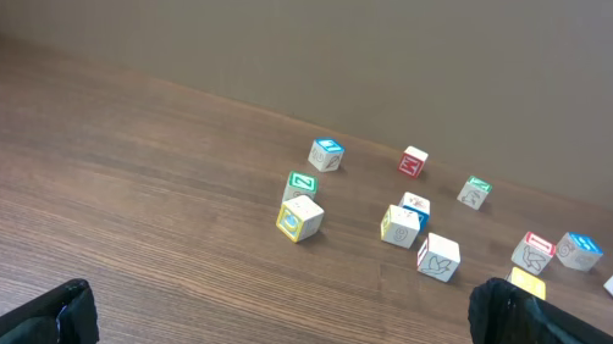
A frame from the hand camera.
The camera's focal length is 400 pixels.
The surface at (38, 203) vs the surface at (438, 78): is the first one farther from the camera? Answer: no
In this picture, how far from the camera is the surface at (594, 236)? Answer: The range from the camera to the surface at (594, 236) is 22.4 inches.
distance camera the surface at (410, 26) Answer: Judging by eye, the surface at (410, 26) is 21.6 inches from the camera.
